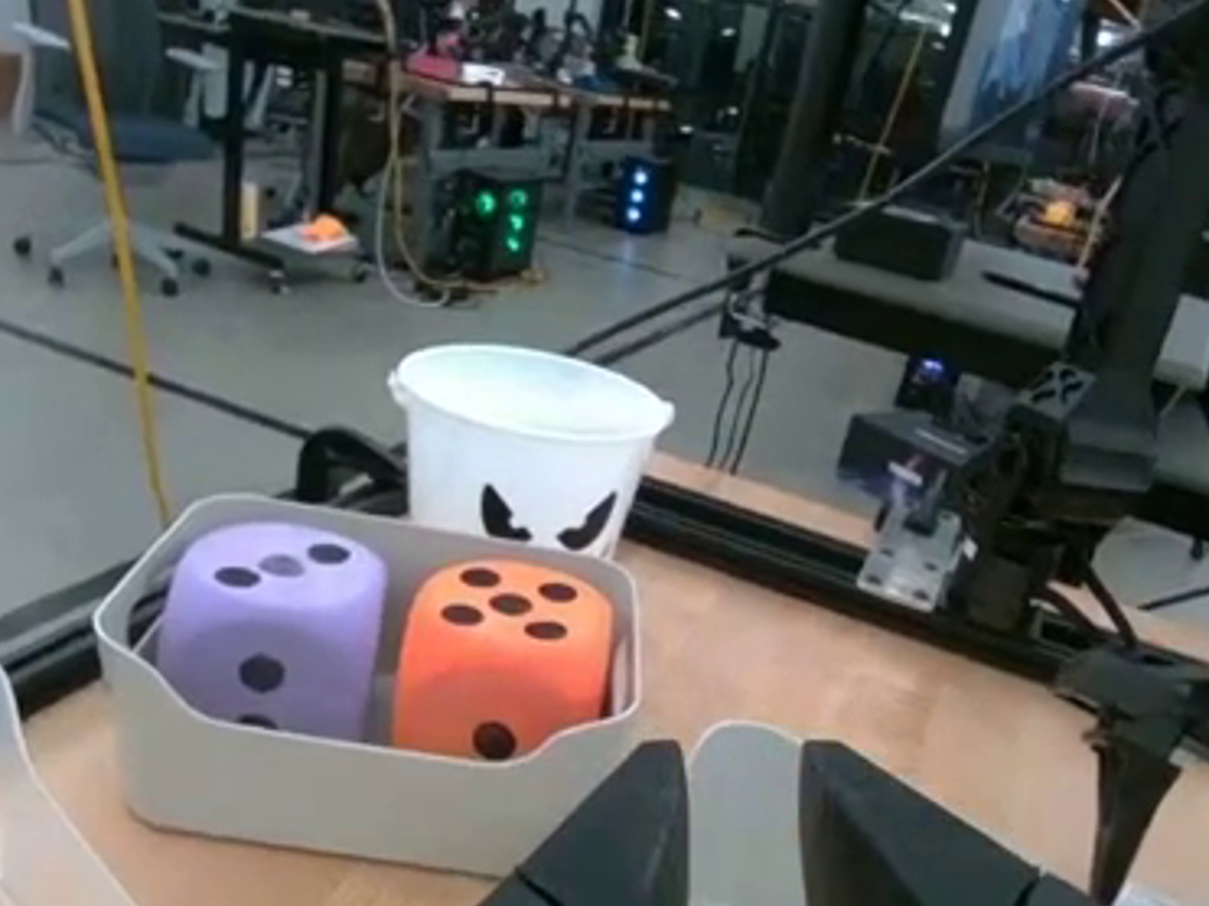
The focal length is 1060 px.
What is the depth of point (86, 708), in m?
0.45
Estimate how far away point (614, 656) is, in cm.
44.2
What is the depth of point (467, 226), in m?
4.67
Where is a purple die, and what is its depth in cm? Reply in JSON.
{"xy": [275, 624], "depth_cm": 39.2}
